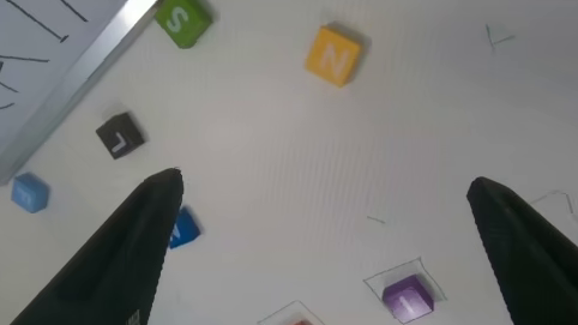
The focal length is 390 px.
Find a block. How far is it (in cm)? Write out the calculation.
Pixel: (333, 55)
Opposite edges: (312, 46), (353, 67)
Apparent size = √((353 - 312)² + (67 - 46)²) = 46 px
True size ≈ 3.0 cm
Depth = focal length × true size / apparent size = 390 × 3.0 / 46 = 25.4 cm
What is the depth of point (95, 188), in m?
0.38
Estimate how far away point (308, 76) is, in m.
0.28
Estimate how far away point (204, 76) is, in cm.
30.1
